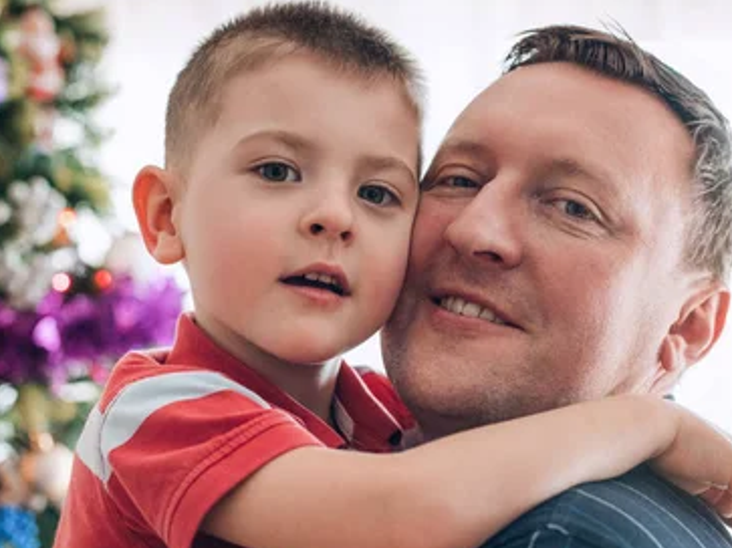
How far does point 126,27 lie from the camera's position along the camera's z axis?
14.2ft

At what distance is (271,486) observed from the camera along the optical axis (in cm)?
102

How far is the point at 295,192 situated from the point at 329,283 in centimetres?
10

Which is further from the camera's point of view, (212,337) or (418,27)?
(418,27)

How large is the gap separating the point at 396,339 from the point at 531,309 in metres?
0.17

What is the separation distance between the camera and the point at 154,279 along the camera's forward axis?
2.93 meters

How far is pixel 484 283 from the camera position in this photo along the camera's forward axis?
4.42 feet

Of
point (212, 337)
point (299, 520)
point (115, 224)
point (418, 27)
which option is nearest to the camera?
point (299, 520)

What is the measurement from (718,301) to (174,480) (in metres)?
0.85

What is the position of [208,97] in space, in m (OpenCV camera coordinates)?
(-0.18, -0.20, 1.33)

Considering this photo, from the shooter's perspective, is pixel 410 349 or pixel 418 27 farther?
pixel 418 27

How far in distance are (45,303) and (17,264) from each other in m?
0.11

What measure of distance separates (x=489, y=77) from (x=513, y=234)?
2.61 metres

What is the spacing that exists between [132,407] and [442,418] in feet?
1.31

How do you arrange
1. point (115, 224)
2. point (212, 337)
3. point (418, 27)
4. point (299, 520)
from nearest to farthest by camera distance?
point (299, 520) → point (212, 337) → point (115, 224) → point (418, 27)

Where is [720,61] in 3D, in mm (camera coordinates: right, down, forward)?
(1133, -679, 3734)

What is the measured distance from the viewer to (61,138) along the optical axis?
4136 millimetres

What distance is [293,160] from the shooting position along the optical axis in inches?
49.0

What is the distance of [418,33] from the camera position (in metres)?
3.96

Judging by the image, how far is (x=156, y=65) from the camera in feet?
14.1

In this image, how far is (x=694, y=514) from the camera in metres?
1.14

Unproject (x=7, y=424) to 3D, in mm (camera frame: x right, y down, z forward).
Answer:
(-864, 362, 2828)

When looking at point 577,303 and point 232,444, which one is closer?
point 232,444
